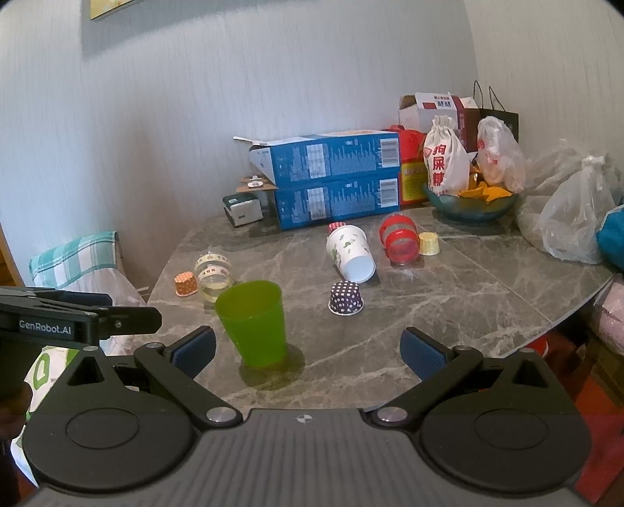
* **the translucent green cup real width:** 0.06 metres
